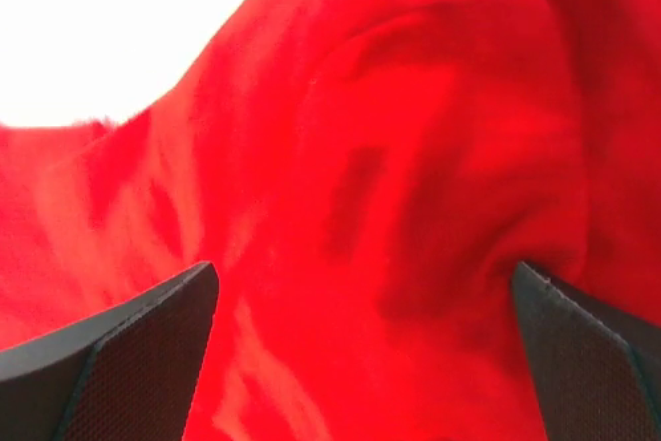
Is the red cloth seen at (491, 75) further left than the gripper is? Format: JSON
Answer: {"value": false}
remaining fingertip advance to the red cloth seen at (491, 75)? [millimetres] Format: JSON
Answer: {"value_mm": 30}
